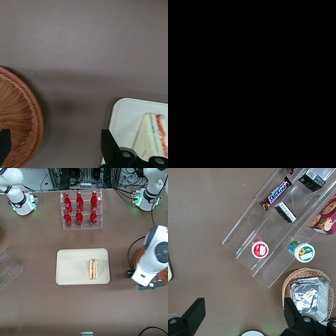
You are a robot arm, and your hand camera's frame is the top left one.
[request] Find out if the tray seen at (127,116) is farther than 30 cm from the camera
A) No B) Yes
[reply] B) Yes
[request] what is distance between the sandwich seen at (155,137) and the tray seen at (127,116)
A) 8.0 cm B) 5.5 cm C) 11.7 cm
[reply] A) 8.0 cm
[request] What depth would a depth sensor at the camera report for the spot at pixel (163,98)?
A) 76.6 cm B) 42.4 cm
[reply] B) 42.4 cm
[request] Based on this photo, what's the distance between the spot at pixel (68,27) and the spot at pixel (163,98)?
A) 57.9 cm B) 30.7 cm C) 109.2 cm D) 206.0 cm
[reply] B) 30.7 cm
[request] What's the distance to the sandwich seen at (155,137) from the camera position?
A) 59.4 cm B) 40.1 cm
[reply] B) 40.1 cm
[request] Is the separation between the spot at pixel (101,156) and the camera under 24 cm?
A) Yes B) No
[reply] B) No
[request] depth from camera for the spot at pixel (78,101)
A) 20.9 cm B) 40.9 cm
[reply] B) 40.9 cm
